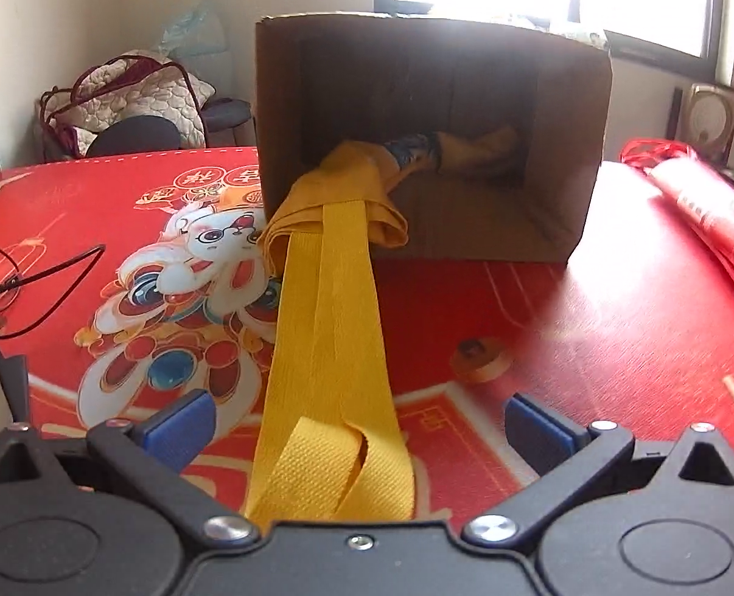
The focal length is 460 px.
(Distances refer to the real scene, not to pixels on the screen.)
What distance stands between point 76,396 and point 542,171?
469 millimetres

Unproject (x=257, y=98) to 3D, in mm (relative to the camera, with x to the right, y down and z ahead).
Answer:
(-89, -163, 339)

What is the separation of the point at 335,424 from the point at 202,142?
0.997m

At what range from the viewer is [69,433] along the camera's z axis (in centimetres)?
23.9

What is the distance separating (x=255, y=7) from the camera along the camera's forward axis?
47.55 inches

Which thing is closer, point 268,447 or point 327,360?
point 268,447

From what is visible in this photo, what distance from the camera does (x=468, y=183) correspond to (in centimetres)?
46.3

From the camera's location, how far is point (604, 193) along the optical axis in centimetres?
59.1

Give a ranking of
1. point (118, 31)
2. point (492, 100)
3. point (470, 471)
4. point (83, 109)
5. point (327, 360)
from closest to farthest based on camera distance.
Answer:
point (470, 471) < point (327, 360) < point (492, 100) < point (83, 109) < point (118, 31)

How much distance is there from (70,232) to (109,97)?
2.197ft

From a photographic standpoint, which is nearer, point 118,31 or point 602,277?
point 602,277

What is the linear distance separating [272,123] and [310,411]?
23.9 centimetres

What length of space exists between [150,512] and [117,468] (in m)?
0.020

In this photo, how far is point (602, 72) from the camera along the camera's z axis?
1.039ft

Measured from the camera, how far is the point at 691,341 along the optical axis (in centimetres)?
32.1

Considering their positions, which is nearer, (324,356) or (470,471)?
(470,471)

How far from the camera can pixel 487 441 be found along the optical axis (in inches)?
9.99

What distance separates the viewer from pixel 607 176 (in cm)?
65.2

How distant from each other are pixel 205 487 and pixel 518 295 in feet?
0.949

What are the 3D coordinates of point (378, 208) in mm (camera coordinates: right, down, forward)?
(9, -69, 347)

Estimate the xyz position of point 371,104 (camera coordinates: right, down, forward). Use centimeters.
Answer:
(0.5, -21.1, 46.6)

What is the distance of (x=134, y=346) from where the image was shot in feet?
1.028

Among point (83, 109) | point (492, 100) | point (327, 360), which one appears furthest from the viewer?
point (83, 109)
